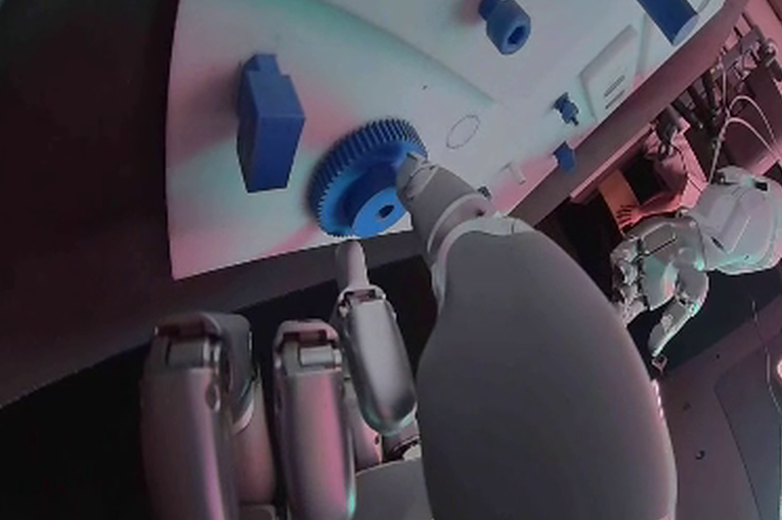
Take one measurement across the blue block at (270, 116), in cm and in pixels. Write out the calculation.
Real size ≈ 3.2 cm
Opposite edges: (267, 53), (274, 189)
Apparent size = √((274 - 267)² + (189 - 53)²) = 136 px
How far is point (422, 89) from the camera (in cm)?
11.1
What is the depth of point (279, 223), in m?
0.128
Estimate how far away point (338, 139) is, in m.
0.108
